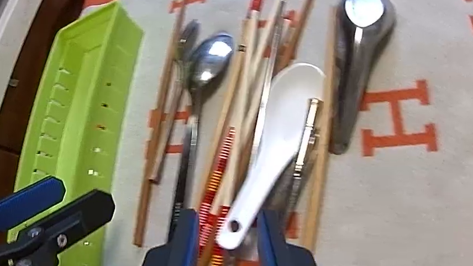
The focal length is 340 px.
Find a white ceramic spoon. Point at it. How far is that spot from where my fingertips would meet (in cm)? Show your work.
Where the fingertips would meet: at (229, 224), depth: about 12.9 cm
White ceramic spoon: at (298, 83), depth: about 21.5 cm
Ahead = object depth - fingertip depth = 21.5 - 12.9 = 8.6 cm
Right of the fingertips: about 4.5 cm
Down from the fingertips: about -6.8 cm
Distance = sqrt(ahead^2 + right^2 + down^2) = sqrt(8.6^2 + 4.5^2 + (-6.8)^2) = 11.9 cm
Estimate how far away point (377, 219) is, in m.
0.172
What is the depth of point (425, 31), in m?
0.187
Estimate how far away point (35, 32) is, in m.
0.436
